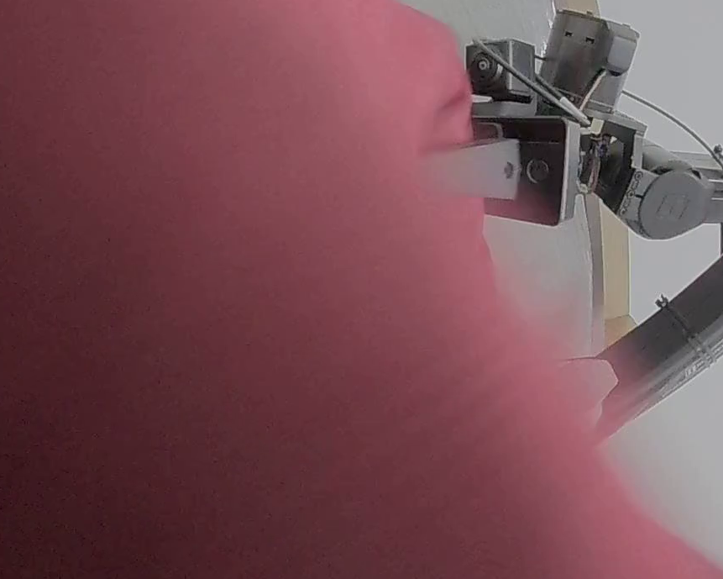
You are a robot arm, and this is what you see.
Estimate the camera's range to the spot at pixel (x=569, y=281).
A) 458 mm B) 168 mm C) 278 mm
A)
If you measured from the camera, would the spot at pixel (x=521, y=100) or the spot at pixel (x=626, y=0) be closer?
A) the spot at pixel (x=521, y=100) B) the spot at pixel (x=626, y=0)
A)
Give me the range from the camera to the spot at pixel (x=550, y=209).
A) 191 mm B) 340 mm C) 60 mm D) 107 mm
A)
